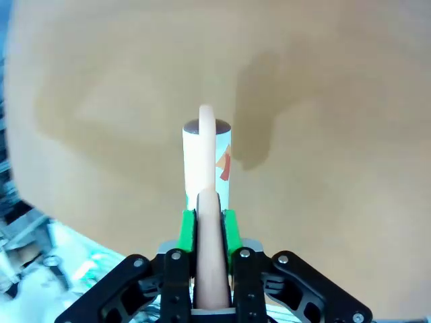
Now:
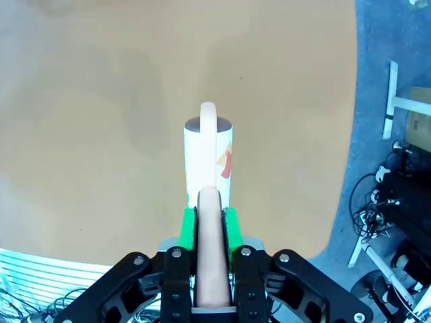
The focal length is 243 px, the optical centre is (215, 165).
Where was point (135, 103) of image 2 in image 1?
[384, 175]
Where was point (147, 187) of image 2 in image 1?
[354, 249]
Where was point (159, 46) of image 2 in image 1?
[422, 127]
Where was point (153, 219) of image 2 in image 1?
[341, 273]
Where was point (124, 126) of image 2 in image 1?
[365, 193]
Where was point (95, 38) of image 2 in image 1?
[367, 89]
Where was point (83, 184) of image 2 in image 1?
[291, 233]
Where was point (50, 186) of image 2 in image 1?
[247, 224]
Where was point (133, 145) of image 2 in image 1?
[364, 212]
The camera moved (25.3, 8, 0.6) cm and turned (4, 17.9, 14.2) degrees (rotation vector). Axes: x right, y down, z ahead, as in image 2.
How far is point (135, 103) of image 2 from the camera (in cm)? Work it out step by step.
Same point in image 1: (384, 175)
Lens distortion: too large to triangulate
Depth ~ 33.5 cm
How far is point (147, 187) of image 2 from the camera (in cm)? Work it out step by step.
Same point in image 1: (354, 249)
Lens distortion: too large to triangulate
Depth ~ 38.0 cm
